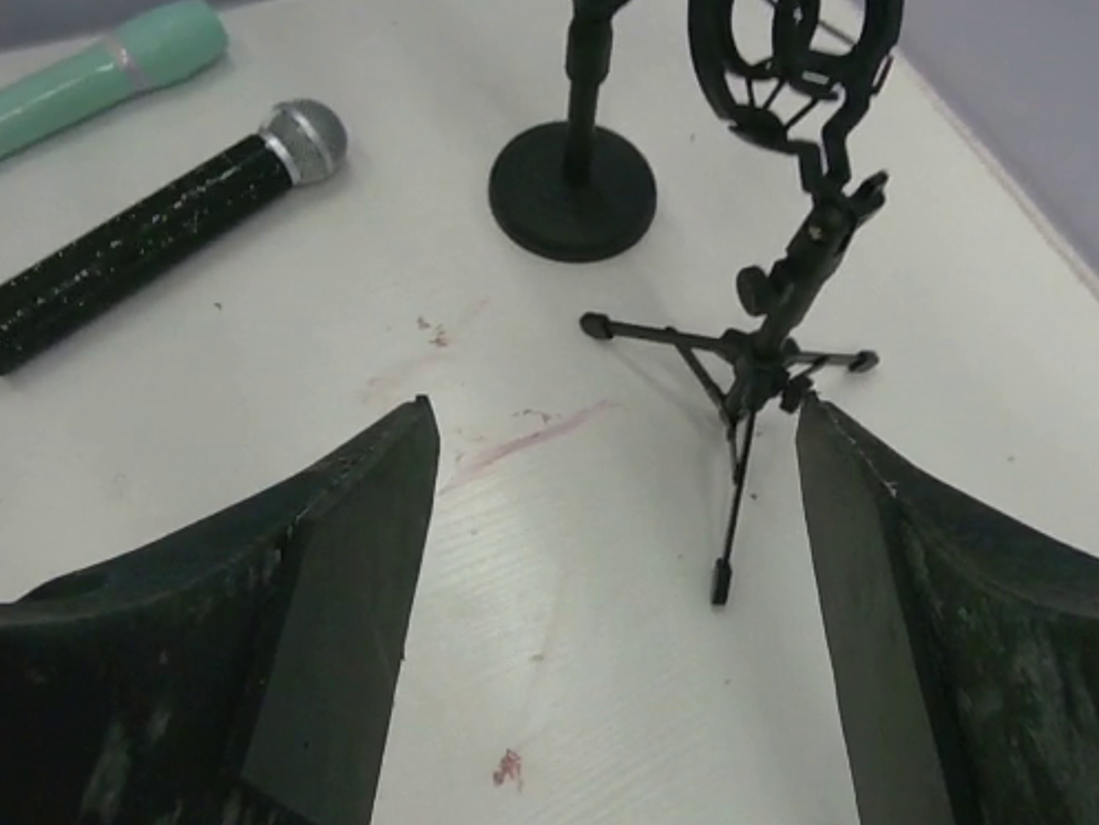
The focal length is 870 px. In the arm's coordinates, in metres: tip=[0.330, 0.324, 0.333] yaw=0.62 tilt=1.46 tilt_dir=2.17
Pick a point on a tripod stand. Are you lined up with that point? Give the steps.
Tripod stand: at (768, 363)
Where the gripper would land if it went straight down: (526, 716)
Error right in the image ≈ 0.104 m
Error up in the image ≈ 0.148 m
Image right, in the arm's axes = (cos(yaw), sin(yaw)) = (cos(0.62), sin(0.62)) = (0.814, 0.581)
Image up, in the arm's axes = (-sin(yaw), cos(yaw)) = (-0.581, 0.814)
Move = error right · image right + error up · image up = 0.104 · (0.814, 0.581) + 0.148 · (-0.581, 0.814) = (-0.001, 0.181) m
Goal = tip + move = (0.330, 0.324) + (-0.001, 0.181) = (0.329, 0.505) m
Length of the move = √((-0.001)² + 0.181²) = 0.181 m
Lined up (within 0.02 m)? 0.181 ≥ 0.02, so no
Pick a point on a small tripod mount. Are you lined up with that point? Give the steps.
Small tripod mount: at (571, 186)
Where the gripper would land if it went straight down: (526, 716)
Error right in the image ≈ 0.006 m
Error up in the image ≈ 0.309 m
Image right, in the arm's axes = (cos(yaw), sin(yaw)) = (cos(0.62), sin(0.62)) = (0.814, 0.581)
Image up, in the arm's axes = (-sin(yaw), cos(yaw)) = (-0.581, 0.814)
Move = error right · image right + error up · image up = 0.006 · (0.814, 0.581) + 0.309 · (-0.581, 0.814) = (-0.175, 0.255) m
Goal = tip + move = (0.330, 0.324) + (-0.175, 0.255) = (0.155, 0.579) m
Length of the move = √((-0.175)² + 0.255²) = 0.309 m
Lined up (within 0.02 m)? 0.309 ≥ 0.02, so no
